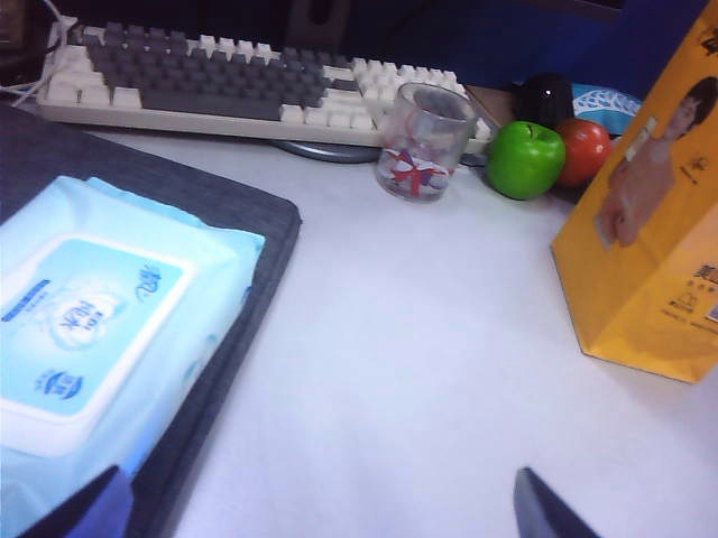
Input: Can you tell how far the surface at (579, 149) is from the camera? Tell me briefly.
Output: Depth: 56 cm.
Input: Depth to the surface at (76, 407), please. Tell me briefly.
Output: Maybe 19 cm.
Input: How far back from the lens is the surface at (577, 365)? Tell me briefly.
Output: 38 cm from the camera.
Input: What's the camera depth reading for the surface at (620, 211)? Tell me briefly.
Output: 39 cm from the camera.
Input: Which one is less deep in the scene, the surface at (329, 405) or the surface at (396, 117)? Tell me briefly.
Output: Closer: the surface at (329, 405)
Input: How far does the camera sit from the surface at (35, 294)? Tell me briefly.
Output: Close to 22 cm.
